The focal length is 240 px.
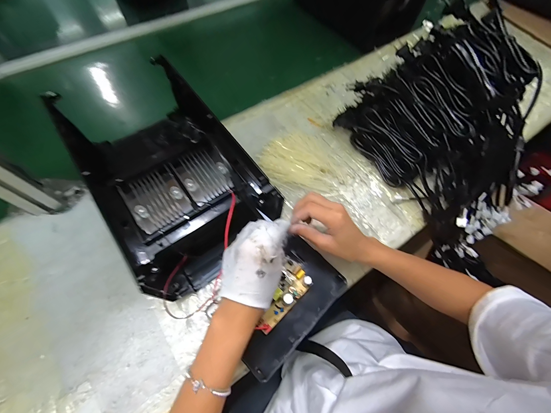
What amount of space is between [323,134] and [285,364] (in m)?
0.499

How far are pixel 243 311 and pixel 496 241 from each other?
0.880 meters

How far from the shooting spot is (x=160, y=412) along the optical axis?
0.310 m

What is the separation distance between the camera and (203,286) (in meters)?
0.388

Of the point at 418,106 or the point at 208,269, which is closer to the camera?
the point at 208,269

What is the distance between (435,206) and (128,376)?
571 millimetres

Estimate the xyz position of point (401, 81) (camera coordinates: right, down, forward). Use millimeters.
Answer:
(239, -237, 459)

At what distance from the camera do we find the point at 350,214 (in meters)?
0.456

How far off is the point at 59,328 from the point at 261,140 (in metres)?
0.451

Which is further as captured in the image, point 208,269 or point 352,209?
point 352,209

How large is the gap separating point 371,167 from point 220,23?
2.201ft

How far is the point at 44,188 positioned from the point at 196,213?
27.8cm

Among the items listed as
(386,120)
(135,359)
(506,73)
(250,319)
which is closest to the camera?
(250,319)

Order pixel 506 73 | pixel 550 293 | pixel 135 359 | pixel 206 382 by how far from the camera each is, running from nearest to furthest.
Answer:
pixel 206 382
pixel 135 359
pixel 506 73
pixel 550 293

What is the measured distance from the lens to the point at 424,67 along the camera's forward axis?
457mm

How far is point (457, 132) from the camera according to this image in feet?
1.438

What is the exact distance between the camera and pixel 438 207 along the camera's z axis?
46.6 centimetres

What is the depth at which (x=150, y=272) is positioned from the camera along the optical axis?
31.4 cm

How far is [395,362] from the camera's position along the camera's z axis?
392mm

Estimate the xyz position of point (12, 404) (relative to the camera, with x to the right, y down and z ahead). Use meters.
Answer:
(-0.335, 0.253, 0.310)

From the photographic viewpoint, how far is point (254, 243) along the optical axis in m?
0.282

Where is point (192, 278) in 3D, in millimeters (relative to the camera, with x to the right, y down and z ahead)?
(-132, 114, 385)
